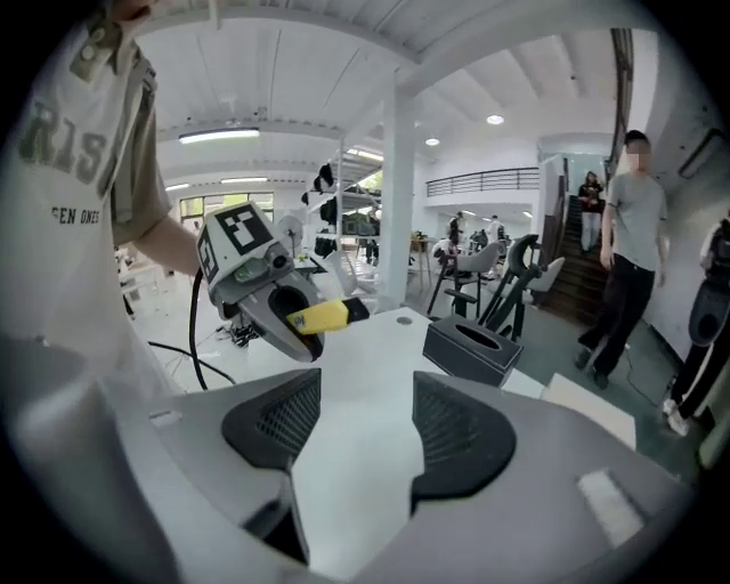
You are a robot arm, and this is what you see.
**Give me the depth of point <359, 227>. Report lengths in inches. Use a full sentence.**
From the viewpoint of this photo, point <359, 227> is 66.0 inches away.

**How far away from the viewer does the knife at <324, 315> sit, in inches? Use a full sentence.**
The camera is separated from the knife at <324, 315> by 5.9 inches.

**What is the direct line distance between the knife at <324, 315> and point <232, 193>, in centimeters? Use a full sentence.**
Point <232, 193> lies at a distance from the knife at <324, 315> of about 667.0 centimeters.

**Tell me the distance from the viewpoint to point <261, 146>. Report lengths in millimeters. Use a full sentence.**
Along the camera's viewing axis, point <261, 146> is 2528 millimeters out.

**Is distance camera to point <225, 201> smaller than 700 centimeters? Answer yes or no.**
yes

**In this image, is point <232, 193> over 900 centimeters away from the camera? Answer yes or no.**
no

